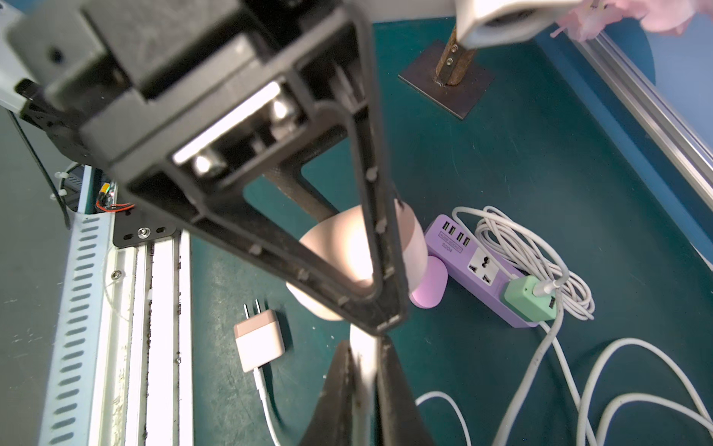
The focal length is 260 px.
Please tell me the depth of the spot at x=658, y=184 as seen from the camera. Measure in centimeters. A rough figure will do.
43

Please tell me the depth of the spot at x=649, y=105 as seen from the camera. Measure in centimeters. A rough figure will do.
39

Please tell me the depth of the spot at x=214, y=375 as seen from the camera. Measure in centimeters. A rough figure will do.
28

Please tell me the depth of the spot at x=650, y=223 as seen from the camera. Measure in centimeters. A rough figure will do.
41

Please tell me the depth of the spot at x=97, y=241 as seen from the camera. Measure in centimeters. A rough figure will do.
32

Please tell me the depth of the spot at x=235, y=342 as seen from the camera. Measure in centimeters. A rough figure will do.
30

